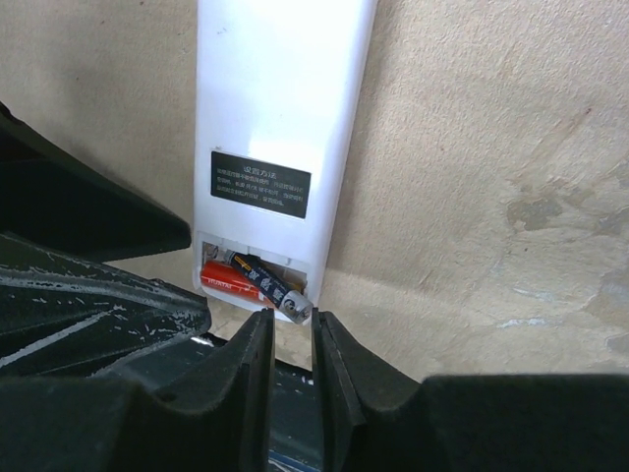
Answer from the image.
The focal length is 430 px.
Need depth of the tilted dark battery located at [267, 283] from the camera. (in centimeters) Estimated at 16.3 cm.
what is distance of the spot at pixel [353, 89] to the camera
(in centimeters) 12.8 cm.
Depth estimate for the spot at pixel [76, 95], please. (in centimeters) Roughly 17.7 cm from the viewpoint.
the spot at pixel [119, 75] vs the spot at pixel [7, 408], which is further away The spot at pixel [119, 75] lies farther out.
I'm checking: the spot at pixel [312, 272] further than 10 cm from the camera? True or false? True
